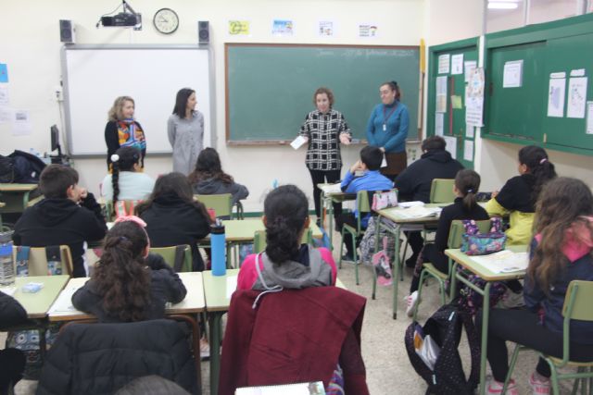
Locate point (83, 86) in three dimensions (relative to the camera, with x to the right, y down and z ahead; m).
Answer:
(-2.37, -1.24, 6.38)

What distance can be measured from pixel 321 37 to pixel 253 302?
540 centimetres

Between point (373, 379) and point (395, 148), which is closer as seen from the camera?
point (373, 379)

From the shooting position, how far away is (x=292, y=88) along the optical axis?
6797mm

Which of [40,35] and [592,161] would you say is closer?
[592,161]

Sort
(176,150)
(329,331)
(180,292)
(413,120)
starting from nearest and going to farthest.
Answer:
(329,331)
(180,292)
(176,150)
(413,120)

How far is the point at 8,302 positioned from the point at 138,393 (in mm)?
1580

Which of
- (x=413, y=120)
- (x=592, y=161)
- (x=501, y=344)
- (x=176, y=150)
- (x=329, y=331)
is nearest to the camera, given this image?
(x=329, y=331)

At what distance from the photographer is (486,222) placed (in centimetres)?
351

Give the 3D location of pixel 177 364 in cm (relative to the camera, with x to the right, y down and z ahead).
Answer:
(-40, 56, 192)

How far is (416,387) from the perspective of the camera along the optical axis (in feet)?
10.1

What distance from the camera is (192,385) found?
198 centimetres

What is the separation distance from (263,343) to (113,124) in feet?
13.4

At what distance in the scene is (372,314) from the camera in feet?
13.4

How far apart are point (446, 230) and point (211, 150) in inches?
75.9

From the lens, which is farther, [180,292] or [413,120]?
[413,120]

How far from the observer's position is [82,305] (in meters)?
2.23

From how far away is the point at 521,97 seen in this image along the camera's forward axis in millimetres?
5289

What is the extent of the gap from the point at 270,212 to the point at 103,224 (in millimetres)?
1686

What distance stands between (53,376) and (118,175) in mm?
2339

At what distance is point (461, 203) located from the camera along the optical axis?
3.61 metres

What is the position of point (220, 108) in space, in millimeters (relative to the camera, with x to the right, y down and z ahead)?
(-893, -1052, 6762)

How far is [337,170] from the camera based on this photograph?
247 inches
